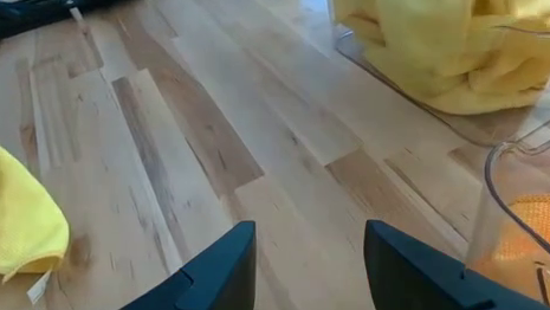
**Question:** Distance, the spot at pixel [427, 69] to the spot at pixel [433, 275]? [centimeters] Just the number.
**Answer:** 29.5

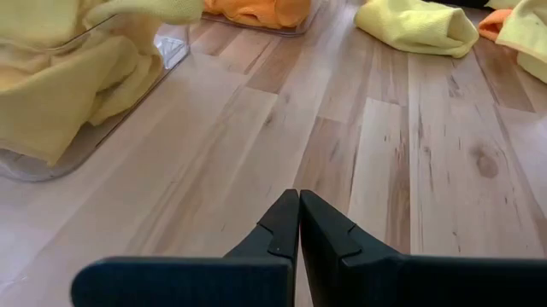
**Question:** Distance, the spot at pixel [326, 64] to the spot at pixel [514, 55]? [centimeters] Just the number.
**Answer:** 26.7

